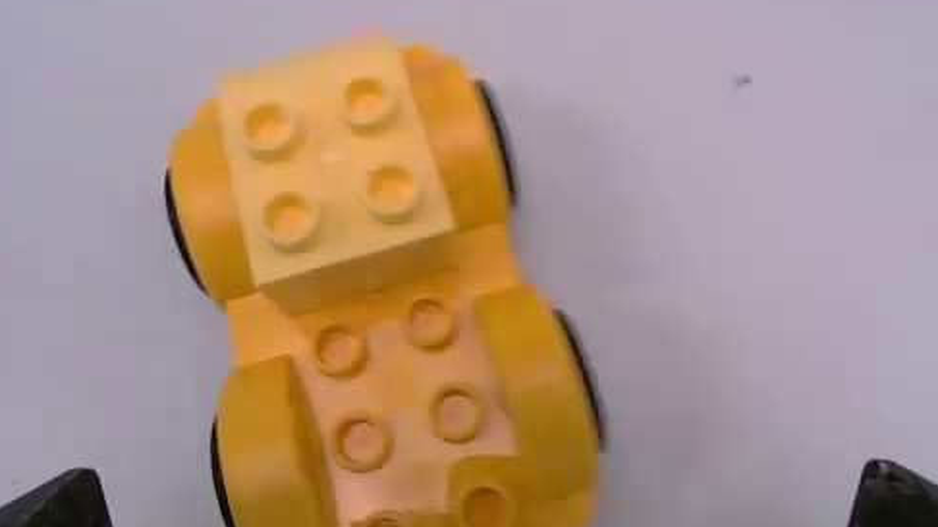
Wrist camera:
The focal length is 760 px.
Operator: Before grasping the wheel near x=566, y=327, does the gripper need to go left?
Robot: No
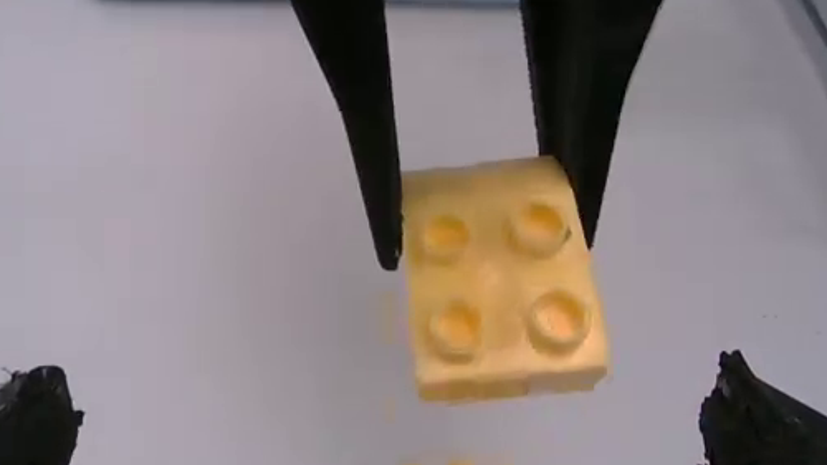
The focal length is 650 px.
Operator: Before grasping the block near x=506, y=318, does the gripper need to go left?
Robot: No
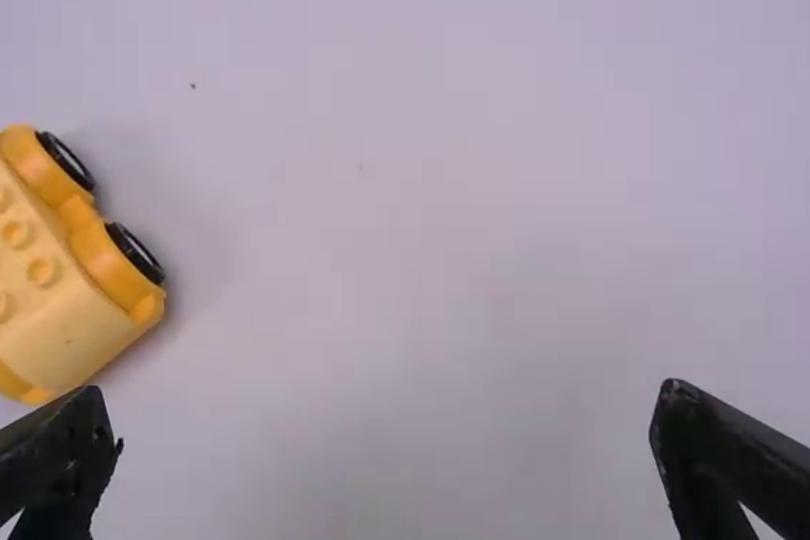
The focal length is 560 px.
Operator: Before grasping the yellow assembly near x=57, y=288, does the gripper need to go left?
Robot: Yes
